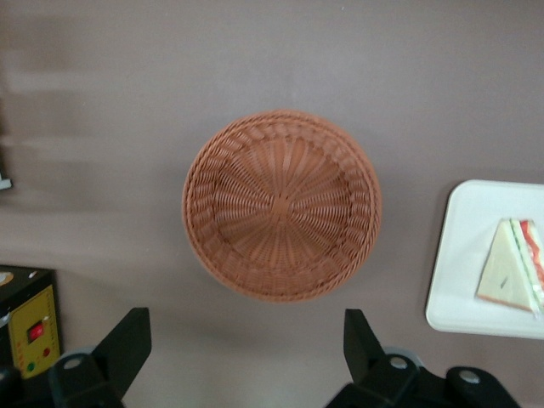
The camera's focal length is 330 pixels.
How far back from the lens is the sandwich near (509, 276)?
Options: 220.4 centimetres | 23.3 centimetres | 104.3 centimetres | 49.3 centimetres
49.3 centimetres
Measure how far the basket near (280, 204) and the sandwich near (509, 276) are from each other.
Options: 12.7 centimetres | 61.3 centimetres | 36.2 centimetres | 21.4 centimetres
36.2 centimetres
Estimate the camera's range to the basket near (280, 204).
Options: 114.6 centimetres | 52.6 centimetres
52.6 centimetres
depth from camera for the tray near (462, 255)
Options: 54.7 centimetres | 97.9 centimetres | 30.5 centimetres | 17.0 centimetres
54.7 centimetres
18 centimetres — is point (38, 390) closer than that to the camera?
Options: No | Yes
Yes
